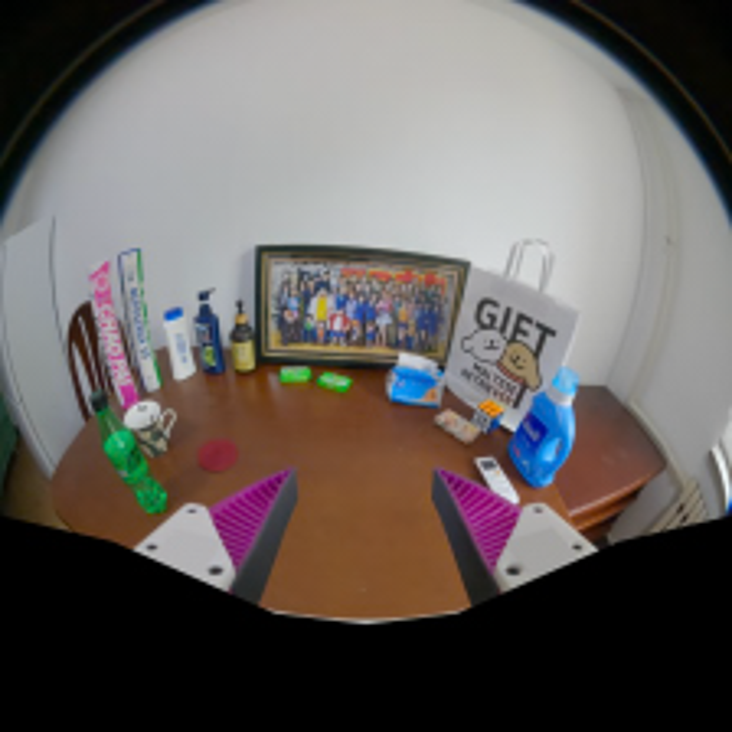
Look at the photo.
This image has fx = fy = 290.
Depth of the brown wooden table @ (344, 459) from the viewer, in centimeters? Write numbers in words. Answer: Fifty-five centimetres.
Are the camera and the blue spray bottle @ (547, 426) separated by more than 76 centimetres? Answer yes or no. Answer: No.
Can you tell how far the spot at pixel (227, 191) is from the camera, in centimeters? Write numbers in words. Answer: Sixty-five centimetres.
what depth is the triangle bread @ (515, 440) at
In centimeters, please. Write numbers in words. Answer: Not found.
